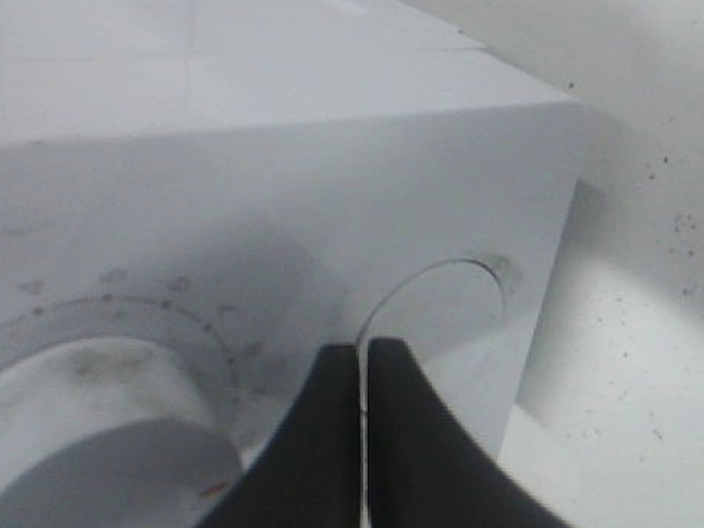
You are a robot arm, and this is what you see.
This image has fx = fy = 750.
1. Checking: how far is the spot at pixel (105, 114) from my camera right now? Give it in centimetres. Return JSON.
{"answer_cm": 9.3}
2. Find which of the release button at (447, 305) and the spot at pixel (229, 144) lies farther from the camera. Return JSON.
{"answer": "release button at (447, 305)"}
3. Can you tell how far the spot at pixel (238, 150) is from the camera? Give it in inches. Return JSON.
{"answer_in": 3.9}
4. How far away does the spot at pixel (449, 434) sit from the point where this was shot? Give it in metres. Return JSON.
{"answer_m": 0.090}
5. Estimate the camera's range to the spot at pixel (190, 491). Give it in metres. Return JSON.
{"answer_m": 0.102}
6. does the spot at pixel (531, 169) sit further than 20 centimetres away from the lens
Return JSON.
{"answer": false}
